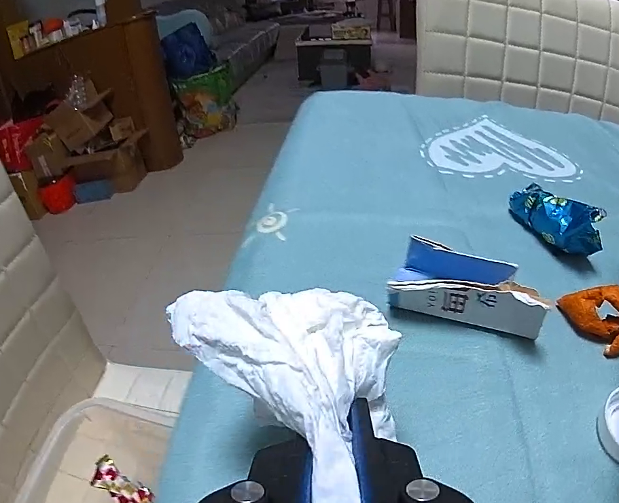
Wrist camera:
greater camera distance (the spot at pixel 582,368, the spot at pixel 86,34):
the spot at pixel 86,34
the spot at pixel 86,34 → the spot at pixel 545,448 length:
2.343 metres
sensor-to-spot at pixel 545,448 distance:
0.146 metres
the spot at pixel 413,341 or the spot at pixel 485,459 farther away:
the spot at pixel 413,341
the spot at pixel 582,368 / the spot at pixel 246,158 distance:
2.151 metres
d(the spot at pixel 413,341, the spot at pixel 485,459):
0.071 metres
the spot at pixel 117,167 depth (from camera):
1.949 metres
the spot at pixel 246,158 z-depth:
2.196 metres
